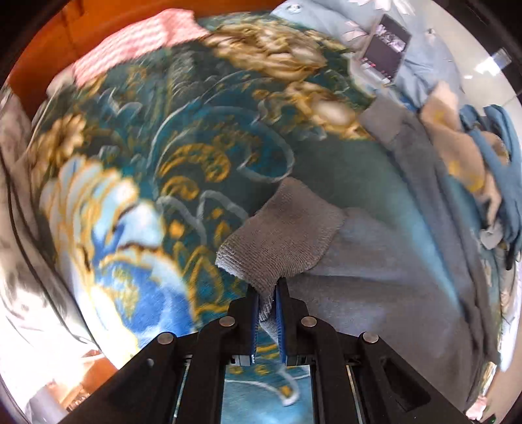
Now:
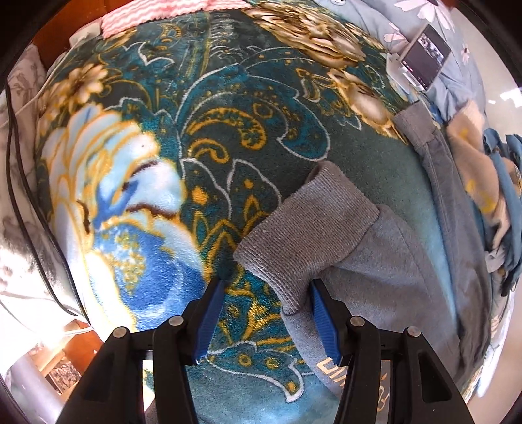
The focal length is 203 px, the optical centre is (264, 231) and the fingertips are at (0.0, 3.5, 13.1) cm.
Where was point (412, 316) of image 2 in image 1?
[402, 309]
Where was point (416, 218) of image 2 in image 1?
[393, 213]
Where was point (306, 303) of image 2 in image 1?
[273, 307]
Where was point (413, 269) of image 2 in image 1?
[393, 264]
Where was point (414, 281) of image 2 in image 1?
[398, 276]
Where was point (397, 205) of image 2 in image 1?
[371, 205]
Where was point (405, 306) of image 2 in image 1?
[392, 299]
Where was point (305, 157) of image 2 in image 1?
[269, 177]
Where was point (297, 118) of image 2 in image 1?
[259, 141]
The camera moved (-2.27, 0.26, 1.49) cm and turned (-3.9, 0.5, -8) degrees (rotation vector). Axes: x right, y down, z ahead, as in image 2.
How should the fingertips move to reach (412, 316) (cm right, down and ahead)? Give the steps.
Same point in image 1: (402, 309)
Lens distortion: too large to triangulate
Estimated depth ≈ 15.0 cm
Right of the camera ≈ 14.9 cm
Down from the camera ≈ 8.6 cm
Offset = (right, down, depth) − fingertips = (14.9, 8.6, 15.0) − (0.0, 3.5, 13.1) = (14.9, 5.1, 1.9) cm
Between the fingers? no
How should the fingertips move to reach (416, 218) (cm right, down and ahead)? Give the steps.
Same point in image 1: (393, 213)
Lens distortion: too large to triangulate
Estimated depth ≈ 18.3 cm
Right of the camera ≈ 17.4 cm
Down from the camera ≈ -1.5 cm
Offset = (right, down, depth) − fingertips = (17.4, -1.5, 18.3) − (0.0, 3.5, 13.1) = (17.4, -5.0, 5.2) cm
Between the fingers? no
